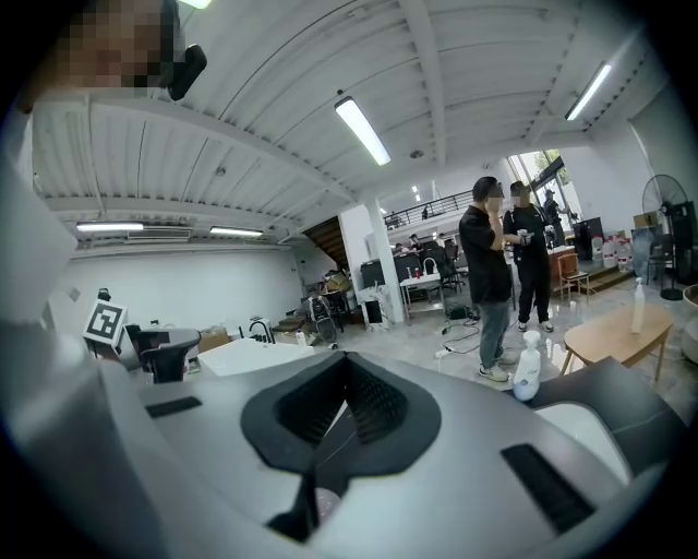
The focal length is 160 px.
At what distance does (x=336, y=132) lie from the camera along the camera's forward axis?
1664 millimetres

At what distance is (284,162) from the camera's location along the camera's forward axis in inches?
68.51

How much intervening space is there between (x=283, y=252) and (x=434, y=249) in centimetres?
461.7

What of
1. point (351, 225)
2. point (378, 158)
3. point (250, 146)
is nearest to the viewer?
point (250, 146)

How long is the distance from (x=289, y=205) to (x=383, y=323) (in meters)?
3.037

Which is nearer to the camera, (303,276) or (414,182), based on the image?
(414,182)

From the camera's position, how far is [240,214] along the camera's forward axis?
2.800 meters

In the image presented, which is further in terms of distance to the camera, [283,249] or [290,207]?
[283,249]

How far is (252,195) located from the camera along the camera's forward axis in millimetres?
2524

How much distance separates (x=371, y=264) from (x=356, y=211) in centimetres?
180.5

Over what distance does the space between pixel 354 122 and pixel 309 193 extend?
1.930 meters

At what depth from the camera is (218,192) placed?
2.089 m

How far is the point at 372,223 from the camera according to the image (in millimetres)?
3223

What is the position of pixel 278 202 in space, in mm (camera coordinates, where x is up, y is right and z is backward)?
(1450, -1402, -3006)

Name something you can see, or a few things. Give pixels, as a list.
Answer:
- bottle (529,370)

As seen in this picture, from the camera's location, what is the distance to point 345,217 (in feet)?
12.756

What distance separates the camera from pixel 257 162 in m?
1.808

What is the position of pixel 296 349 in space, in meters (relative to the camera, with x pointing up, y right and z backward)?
(-0.703, -0.489, -1.419)
